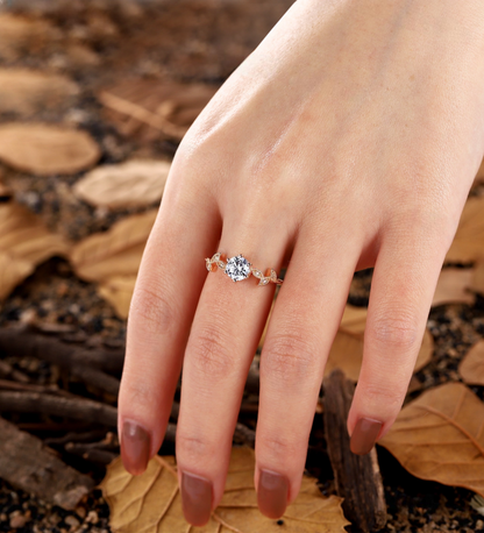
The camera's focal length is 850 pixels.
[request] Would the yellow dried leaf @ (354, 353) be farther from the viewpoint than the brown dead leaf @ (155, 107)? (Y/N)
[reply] N
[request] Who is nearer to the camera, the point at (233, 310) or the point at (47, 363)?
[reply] the point at (233, 310)
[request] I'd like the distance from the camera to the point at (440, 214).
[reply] roughly 20.2 cm
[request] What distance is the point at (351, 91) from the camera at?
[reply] roughly 20.6 cm
